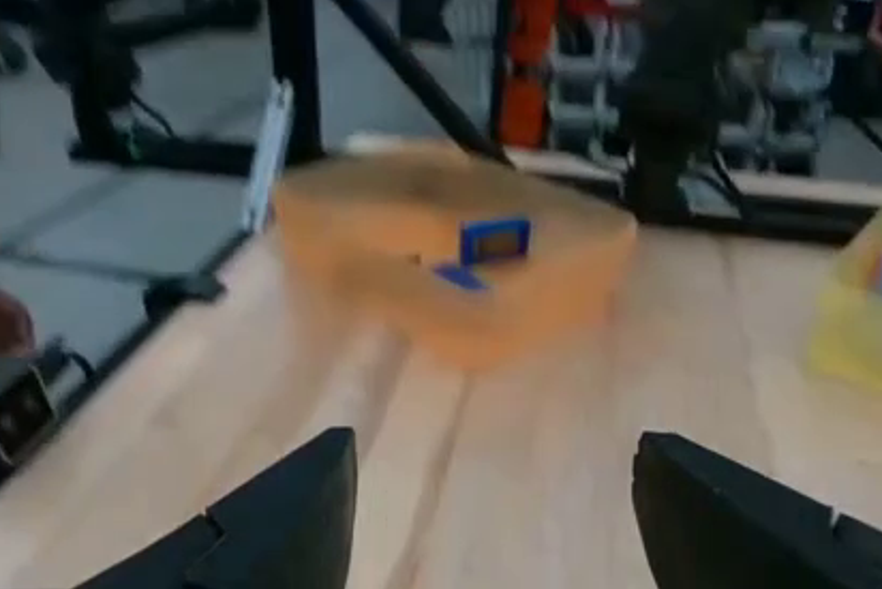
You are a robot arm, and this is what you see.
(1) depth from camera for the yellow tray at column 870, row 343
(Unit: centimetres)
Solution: about 45.2 cm
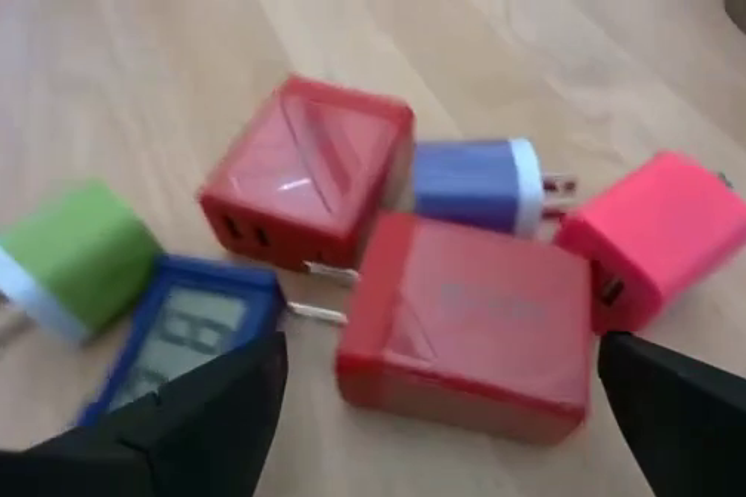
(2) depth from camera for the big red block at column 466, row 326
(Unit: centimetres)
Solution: about 10.7 cm
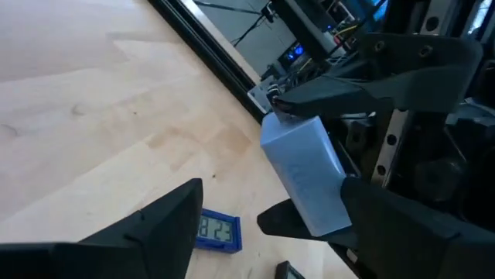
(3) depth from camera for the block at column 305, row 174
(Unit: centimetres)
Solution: about 11.1 cm
